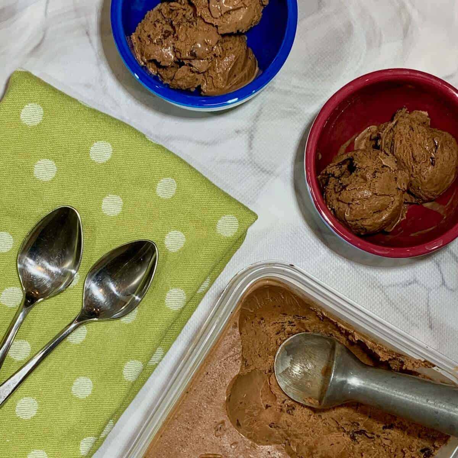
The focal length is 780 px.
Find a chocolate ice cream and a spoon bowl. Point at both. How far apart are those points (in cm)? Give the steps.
Chocolate ice cream: at (365, 190), depth: about 38.2 cm
Spoon bowl: at (50, 255), depth: about 39.1 cm
Gap in the image plane: about 16.0 cm
Depth gap = 39.1 - 38.2 = 0.9 cm
Straight-line distance = sqrt(gap in the image plane^2 + depth gap^2) = sqrt(16.0^2 + 0.9^2) = 16.0 cm
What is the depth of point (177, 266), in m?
0.399
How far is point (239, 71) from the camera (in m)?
0.395
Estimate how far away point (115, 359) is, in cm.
39.9
